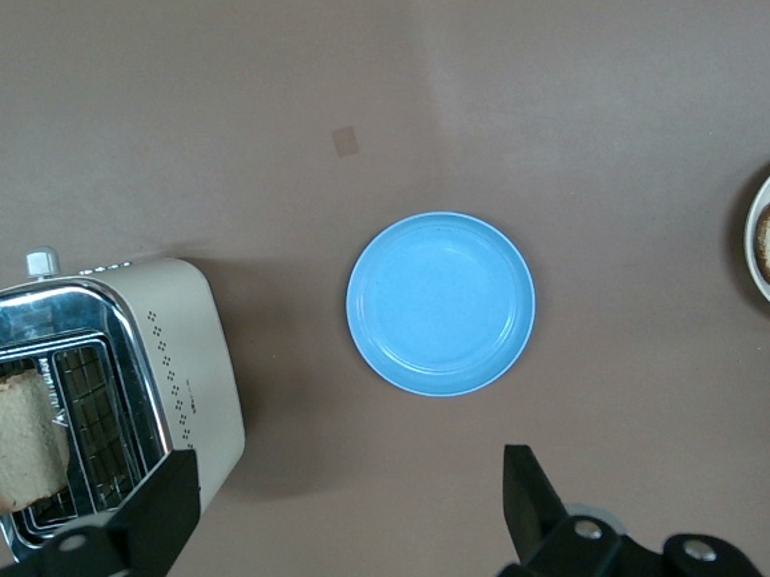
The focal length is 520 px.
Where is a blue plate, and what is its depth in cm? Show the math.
Position in the image: (442, 303)
Opposite edges: (346, 304), (535, 304)
Size in pixels = 535 − 346 = 189 px
Physical size ≈ 19.9 cm
Depth = focal length × physical size ÷ size in pixels = 520 × 19.9 ÷ 189 = 54.8 cm
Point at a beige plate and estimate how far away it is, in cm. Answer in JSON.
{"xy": [760, 279], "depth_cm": 53.8}
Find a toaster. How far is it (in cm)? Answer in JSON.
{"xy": [192, 364], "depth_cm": 47.5}
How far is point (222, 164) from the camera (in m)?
0.559
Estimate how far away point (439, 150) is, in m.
0.550
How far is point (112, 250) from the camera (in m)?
0.573
